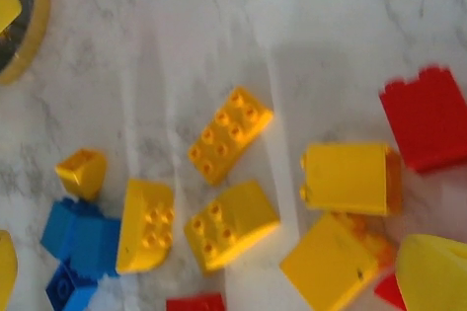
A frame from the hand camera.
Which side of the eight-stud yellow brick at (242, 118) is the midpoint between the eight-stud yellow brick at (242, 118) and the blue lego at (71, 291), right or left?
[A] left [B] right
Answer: A
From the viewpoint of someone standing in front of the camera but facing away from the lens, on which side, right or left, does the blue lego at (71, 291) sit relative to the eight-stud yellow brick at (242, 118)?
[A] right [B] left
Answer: B
